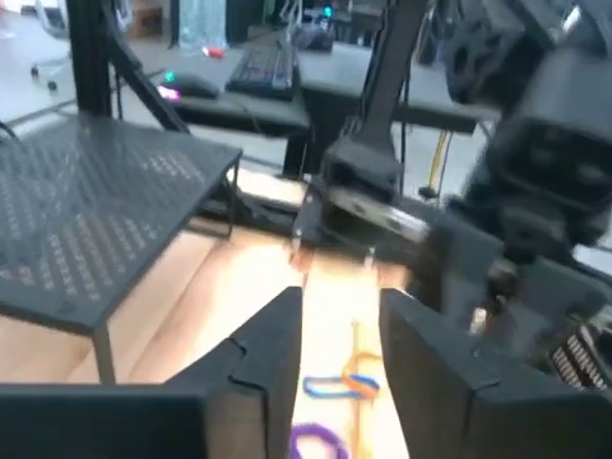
<question>Which object, pixel column 72, row 307 or pixel column 574, row 343, has more distance to the camera?</question>
<answer>pixel column 574, row 343</answer>
<question>Pixel column 82, row 79: more than 100 centimetres from the lens or not?</question>
<answer>no</answer>
<question>Pixel column 208, row 175 is how far from the camera (cm)?</question>
<answer>44.9 centimetres</answer>
<question>Report the depth value at pixel column 288, row 325. I need it in cm.</question>
<answer>8.1 centimetres</answer>
<question>Ranking pixel column 406, row 404 and pixel column 47, row 316 by distance from the camera, which comes out farther?</question>
<answer>pixel column 47, row 316</answer>
<question>What's the length of the vector from pixel column 574, row 343 to pixel column 72, row 307 (cm)?</question>
<answer>50.6 centimetres</answer>
